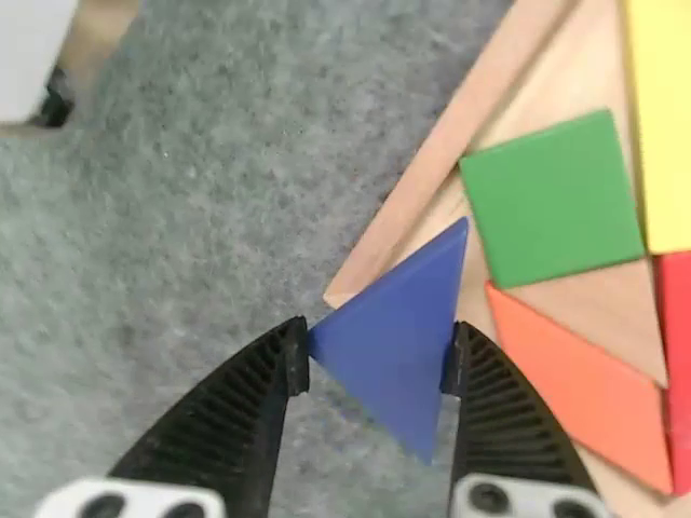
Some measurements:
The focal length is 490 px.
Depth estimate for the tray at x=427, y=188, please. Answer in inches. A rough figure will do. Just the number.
5
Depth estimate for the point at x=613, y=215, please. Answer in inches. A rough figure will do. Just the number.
5
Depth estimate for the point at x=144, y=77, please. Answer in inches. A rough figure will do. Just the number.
6
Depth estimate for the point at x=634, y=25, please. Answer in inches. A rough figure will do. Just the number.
4
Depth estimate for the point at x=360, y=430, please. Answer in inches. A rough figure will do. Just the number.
7
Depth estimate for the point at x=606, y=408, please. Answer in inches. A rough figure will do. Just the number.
6
